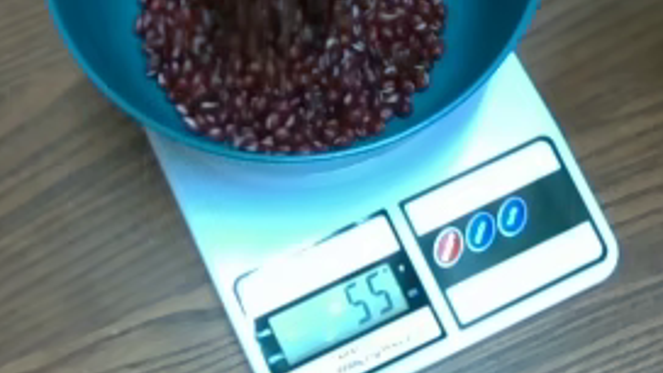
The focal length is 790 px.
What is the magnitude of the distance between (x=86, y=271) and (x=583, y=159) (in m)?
0.218

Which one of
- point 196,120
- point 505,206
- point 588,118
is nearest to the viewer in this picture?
point 196,120

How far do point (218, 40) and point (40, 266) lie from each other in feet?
0.407

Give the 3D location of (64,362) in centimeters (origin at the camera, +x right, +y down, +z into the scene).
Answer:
(-11.0, 7.3, 32.1)

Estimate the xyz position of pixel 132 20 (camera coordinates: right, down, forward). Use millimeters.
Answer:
(-78, -65, 310)

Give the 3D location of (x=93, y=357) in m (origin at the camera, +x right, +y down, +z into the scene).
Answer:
(-0.098, 0.071, 0.322)

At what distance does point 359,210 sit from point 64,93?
14.6 cm

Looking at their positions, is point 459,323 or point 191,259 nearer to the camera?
point 459,323

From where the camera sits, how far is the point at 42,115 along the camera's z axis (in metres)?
0.352

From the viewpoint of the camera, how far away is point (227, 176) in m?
0.320

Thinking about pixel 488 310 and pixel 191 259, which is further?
pixel 191 259

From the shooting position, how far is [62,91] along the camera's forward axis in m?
0.355

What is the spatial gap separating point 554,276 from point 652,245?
51mm

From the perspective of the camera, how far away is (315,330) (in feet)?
1.012

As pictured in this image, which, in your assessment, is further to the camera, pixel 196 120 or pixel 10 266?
pixel 10 266

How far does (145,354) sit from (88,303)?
0.033 m

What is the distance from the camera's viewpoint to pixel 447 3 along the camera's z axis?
0.321 metres

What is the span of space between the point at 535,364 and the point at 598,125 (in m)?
0.108

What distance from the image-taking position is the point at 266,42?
0.303m

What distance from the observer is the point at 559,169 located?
324 mm

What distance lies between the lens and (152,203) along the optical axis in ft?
1.116

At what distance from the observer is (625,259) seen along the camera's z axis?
0.333 m

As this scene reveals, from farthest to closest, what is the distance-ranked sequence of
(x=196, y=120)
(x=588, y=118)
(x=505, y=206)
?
(x=588, y=118)
(x=505, y=206)
(x=196, y=120)
